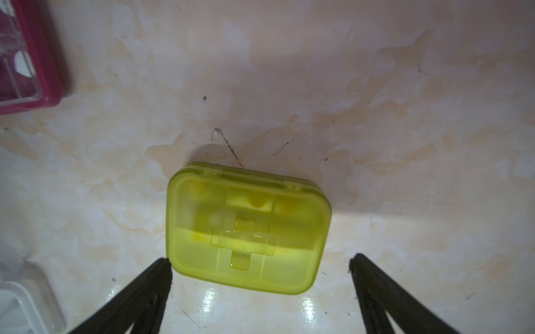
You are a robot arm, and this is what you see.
fingertip advance needed to reach the yellow-green pillbox located at [249, 228] (cm): 2
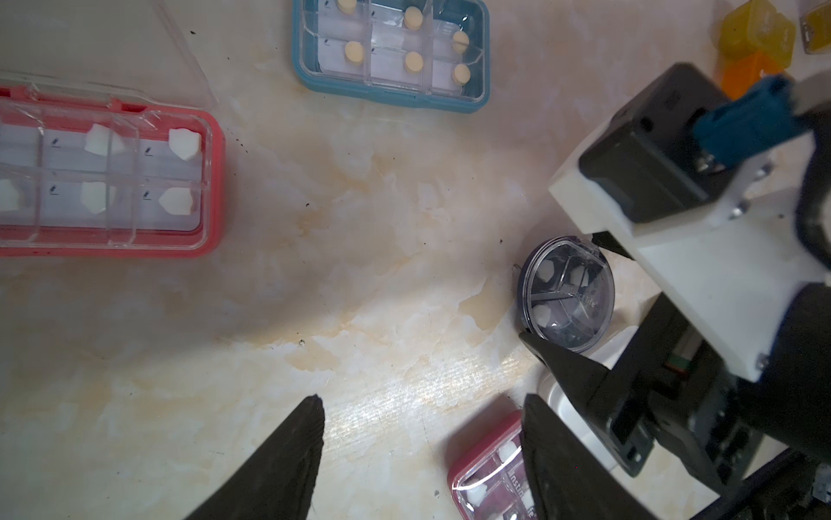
fingertip advance needed to reach the blue box located at [391, 50] (cm): 15
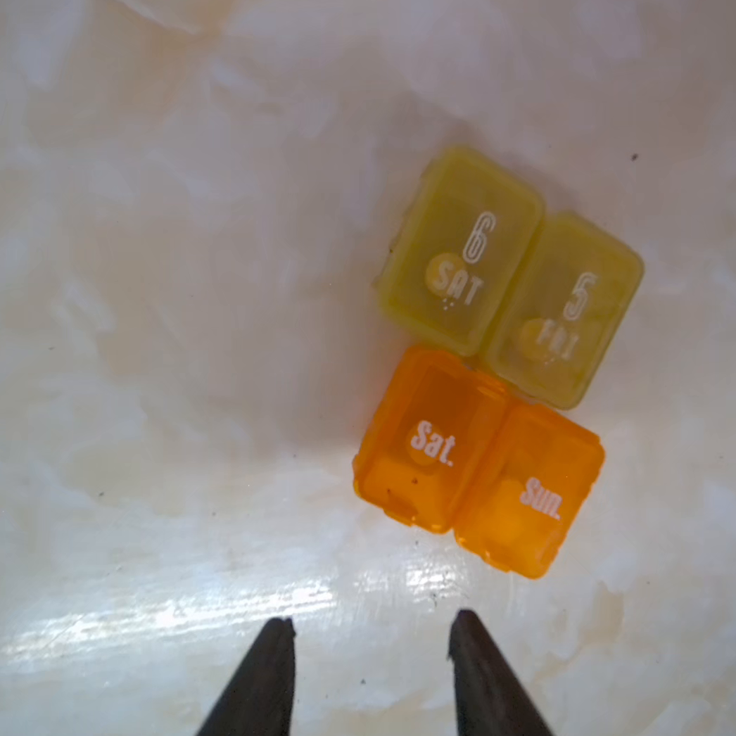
fingertip advance needed to reach the orange translucent pillbox located at [480, 464] (cm): 4
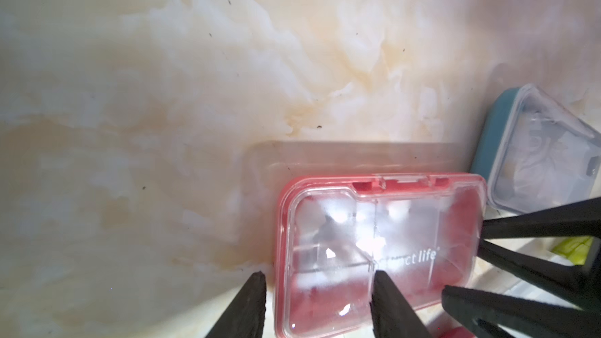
fingertip advance needed to reach the blue pillbox located at [537, 152] (cm): 8
